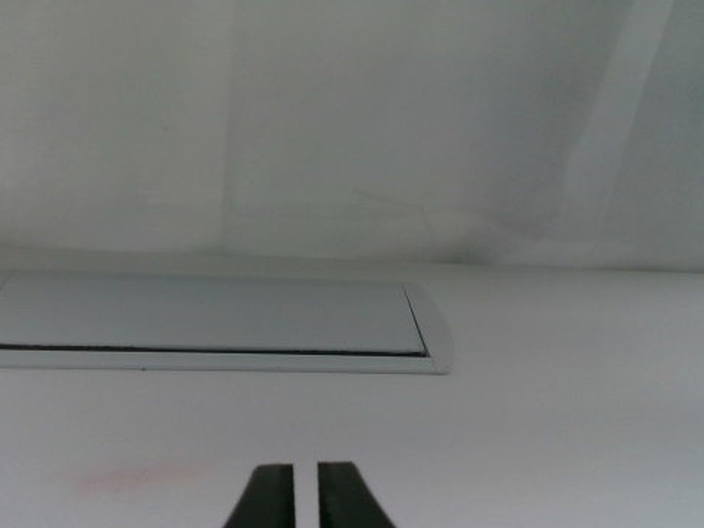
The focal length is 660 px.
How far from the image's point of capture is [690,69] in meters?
0.526

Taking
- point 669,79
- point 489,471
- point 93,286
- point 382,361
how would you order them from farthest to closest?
point 669,79
point 93,286
point 382,361
point 489,471

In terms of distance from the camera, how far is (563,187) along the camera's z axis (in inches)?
22.06

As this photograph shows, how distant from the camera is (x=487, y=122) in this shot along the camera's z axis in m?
0.517

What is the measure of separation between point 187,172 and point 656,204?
399 mm

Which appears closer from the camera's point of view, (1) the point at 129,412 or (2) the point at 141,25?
(1) the point at 129,412

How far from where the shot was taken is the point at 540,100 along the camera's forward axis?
1.686ft

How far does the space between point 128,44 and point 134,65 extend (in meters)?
0.014

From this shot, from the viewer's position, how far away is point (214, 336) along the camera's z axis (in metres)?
0.443

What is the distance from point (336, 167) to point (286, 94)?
0.071 m

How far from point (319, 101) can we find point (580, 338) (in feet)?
0.849

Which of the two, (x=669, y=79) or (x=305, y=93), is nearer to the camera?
(x=305, y=93)

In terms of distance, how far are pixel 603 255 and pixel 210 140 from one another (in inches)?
14.07

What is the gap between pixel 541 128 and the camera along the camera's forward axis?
52.7 cm

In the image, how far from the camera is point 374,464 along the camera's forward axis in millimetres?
364

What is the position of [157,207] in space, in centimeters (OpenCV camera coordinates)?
(-15.5, -4.5, 52.5)

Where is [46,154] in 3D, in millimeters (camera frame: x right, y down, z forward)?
(-231, -83, 494)

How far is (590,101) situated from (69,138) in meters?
0.396

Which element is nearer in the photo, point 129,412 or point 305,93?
point 129,412

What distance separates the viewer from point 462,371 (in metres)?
0.447

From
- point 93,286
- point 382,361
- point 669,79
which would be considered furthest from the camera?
point 669,79

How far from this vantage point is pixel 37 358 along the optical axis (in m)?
0.405

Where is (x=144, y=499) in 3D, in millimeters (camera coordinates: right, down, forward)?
(-103, 117, 327)
